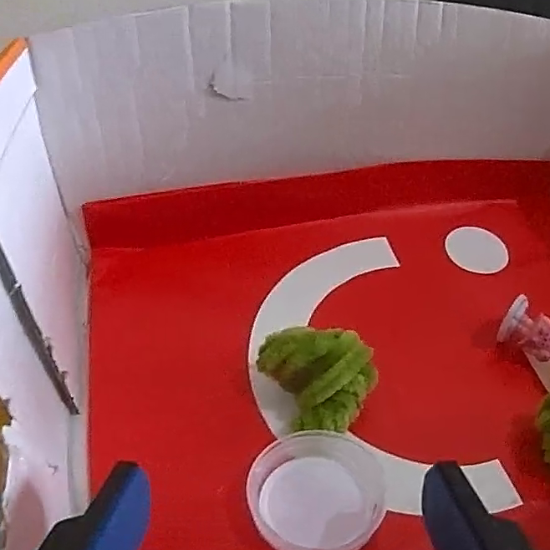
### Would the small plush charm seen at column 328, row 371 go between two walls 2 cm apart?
no

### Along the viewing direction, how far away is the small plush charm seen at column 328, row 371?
I'd say 15.8 cm.

